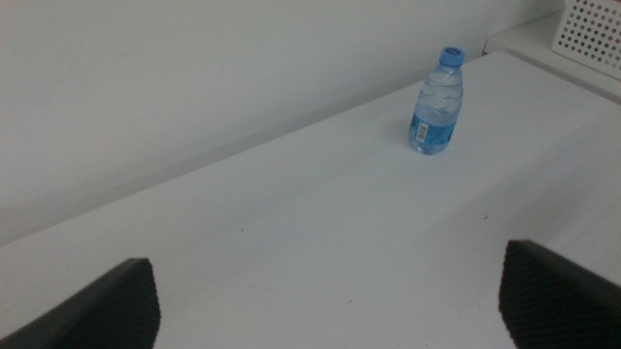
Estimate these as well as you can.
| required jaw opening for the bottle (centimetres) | 6.3 |
